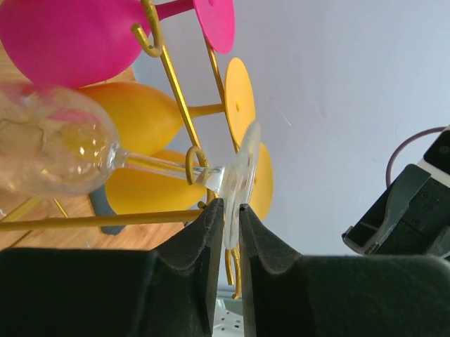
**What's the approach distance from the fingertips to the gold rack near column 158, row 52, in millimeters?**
38 millimetres

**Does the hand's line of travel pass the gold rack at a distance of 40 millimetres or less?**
No

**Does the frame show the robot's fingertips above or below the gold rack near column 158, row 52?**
Below

